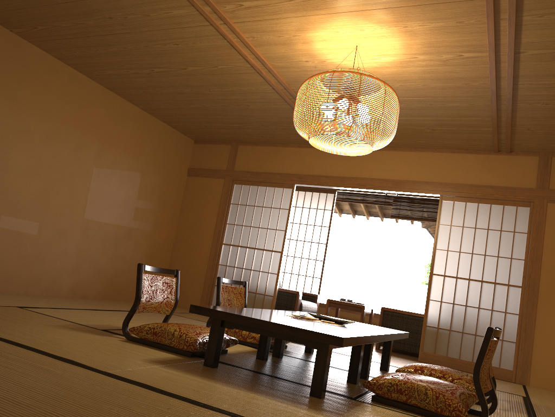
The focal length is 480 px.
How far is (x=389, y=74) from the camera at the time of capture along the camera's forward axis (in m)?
4.13

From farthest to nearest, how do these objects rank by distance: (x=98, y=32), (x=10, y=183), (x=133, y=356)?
(x=10, y=183) > (x=98, y=32) > (x=133, y=356)

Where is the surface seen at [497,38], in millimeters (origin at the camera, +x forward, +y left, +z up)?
(3346, -1530, 1246)

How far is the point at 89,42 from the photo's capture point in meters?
4.56

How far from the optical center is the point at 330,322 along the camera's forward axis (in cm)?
351

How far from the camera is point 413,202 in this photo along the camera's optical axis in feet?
24.8

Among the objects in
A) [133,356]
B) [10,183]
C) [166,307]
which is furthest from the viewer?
[10,183]

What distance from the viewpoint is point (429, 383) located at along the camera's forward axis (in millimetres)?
2818

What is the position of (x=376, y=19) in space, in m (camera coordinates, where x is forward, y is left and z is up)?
(3.38, -0.70, 1.39)

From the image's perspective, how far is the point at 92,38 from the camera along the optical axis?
176 inches

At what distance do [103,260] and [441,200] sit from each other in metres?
4.18

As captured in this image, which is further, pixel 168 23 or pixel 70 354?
pixel 168 23

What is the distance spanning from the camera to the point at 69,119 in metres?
5.33

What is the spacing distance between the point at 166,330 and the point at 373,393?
1.42 meters

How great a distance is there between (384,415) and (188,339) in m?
1.34

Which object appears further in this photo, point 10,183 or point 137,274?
point 10,183

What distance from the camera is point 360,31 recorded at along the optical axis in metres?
3.56

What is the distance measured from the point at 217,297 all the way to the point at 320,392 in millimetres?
2008

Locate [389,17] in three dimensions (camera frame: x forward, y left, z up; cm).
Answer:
(332, -77, 138)

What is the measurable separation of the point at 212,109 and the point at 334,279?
9.17m

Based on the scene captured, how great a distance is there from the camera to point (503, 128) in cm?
485

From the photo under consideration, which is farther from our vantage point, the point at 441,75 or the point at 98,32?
the point at 98,32

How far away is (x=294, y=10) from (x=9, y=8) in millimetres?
2577
